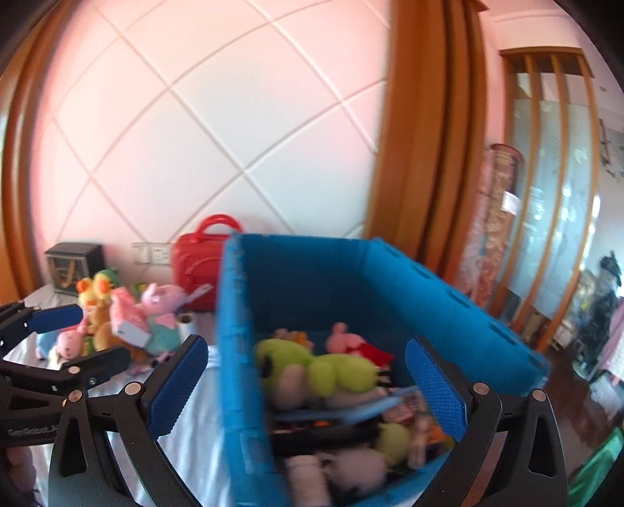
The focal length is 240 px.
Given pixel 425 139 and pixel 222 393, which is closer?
pixel 222 393

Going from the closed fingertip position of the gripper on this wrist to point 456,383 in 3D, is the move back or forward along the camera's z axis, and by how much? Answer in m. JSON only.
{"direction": "back", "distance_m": 0.061}

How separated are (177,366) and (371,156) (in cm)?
88.1

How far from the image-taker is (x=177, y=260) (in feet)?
2.017

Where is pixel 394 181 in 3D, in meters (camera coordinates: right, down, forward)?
(0.290, -0.281, 0.729)

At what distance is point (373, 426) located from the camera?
24.1 cm

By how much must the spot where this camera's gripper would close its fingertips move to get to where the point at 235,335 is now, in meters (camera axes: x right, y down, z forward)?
(-0.070, 0.030, 0.088)

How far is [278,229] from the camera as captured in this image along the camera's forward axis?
82.0 centimetres

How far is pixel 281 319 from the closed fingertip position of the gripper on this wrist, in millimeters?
541

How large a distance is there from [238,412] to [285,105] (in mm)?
805

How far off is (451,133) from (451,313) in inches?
26.45

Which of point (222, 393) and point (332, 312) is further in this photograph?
point (332, 312)

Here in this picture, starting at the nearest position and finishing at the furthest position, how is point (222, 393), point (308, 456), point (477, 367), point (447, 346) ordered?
point (222, 393) < point (308, 456) < point (477, 367) < point (447, 346)

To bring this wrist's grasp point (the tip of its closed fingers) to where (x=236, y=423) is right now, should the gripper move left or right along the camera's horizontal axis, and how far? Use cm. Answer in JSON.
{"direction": "left", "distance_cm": 5.1}

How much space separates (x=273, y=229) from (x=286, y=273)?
0.255 m

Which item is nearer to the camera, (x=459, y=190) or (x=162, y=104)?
(x=162, y=104)

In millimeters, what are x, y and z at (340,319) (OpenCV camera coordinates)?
(100, 163, 711)

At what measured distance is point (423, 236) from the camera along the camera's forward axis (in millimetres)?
833

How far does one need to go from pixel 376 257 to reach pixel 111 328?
0.696 meters

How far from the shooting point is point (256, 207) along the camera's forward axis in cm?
77.2

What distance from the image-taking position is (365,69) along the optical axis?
63.8cm

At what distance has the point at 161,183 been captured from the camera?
655mm

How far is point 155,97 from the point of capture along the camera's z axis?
52.4cm

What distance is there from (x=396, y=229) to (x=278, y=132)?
1.699ft

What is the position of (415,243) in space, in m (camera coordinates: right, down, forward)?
(0.393, -0.080, 0.805)

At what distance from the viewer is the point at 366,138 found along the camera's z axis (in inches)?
29.77

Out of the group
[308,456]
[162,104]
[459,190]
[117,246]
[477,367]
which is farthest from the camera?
[459,190]
